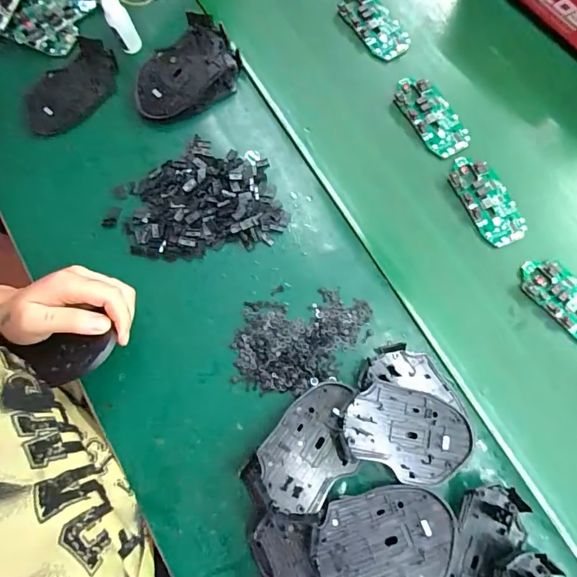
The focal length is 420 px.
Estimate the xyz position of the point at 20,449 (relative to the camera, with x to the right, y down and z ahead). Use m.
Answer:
(-0.167, 0.100, 0.259)

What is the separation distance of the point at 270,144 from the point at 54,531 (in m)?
0.374

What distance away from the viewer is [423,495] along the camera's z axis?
0.348 metres

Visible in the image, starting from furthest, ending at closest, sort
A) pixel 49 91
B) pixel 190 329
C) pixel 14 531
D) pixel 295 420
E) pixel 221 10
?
pixel 221 10, pixel 49 91, pixel 190 329, pixel 295 420, pixel 14 531

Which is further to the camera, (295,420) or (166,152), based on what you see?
(166,152)

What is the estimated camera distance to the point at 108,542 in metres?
0.281

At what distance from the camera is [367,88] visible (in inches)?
17.97

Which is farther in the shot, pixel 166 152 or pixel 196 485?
pixel 166 152

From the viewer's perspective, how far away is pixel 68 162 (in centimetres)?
44.0

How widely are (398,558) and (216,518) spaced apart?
0.507ft

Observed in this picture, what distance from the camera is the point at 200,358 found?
1.304ft

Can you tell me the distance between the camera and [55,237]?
0.443 metres

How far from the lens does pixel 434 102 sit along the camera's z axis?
1.449ft

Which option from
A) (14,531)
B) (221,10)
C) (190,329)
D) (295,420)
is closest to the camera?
(14,531)

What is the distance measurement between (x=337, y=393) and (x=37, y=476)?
233 mm

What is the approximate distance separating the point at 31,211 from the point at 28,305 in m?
0.166

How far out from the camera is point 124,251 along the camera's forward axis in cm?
42.0

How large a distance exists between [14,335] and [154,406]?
0.132 m

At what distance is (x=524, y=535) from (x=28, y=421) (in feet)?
1.306

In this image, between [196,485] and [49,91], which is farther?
[49,91]

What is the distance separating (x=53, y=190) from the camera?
44.1cm

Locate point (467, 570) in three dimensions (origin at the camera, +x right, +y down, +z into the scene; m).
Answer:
(0.144, 0.227, 0.335)

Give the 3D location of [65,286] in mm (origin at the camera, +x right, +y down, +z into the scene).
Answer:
(-182, -2, 340)
